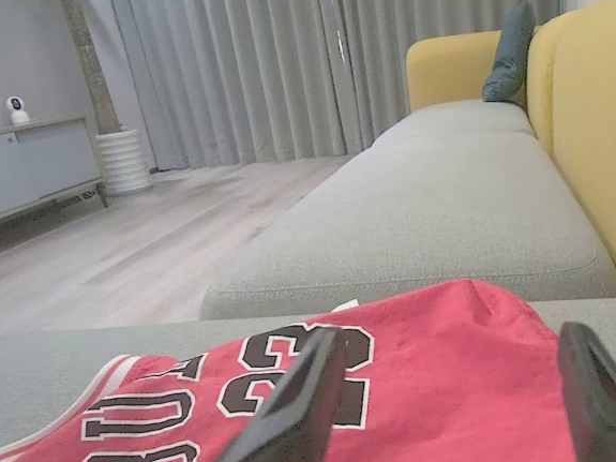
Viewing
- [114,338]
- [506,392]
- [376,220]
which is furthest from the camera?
[376,220]

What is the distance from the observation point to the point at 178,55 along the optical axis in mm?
4228

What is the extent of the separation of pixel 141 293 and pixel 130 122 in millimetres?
2680

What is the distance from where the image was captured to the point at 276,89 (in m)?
4.079

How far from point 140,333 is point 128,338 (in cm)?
1.1

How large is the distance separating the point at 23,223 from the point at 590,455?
364.5 centimetres

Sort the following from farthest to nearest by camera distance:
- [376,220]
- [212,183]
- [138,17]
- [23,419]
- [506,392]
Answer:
[138,17] → [212,183] → [376,220] → [23,419] → [506,392]

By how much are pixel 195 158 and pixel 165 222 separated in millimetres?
1748

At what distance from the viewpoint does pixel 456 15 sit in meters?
3.550

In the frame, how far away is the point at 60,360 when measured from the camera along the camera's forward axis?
508mm

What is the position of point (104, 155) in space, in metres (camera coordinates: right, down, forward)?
(-1.165, -0.424, 3.598)

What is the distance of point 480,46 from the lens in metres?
2.620

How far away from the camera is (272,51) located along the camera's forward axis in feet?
13.152

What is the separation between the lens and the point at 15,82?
344.5cm

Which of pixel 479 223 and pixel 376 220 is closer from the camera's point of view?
pixel 479 223

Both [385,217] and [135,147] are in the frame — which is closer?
[385,217]

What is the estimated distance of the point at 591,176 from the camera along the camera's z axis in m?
0.814

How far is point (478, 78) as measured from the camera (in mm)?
2664

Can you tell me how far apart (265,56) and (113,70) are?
3.323 ft

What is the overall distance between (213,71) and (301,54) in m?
0.659

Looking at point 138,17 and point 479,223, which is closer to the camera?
point 479,223

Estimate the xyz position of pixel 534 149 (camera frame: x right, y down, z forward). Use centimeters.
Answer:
(54.8, -20.8, 124.6)

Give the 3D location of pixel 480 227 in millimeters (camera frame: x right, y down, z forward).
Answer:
(231, -7, 697)
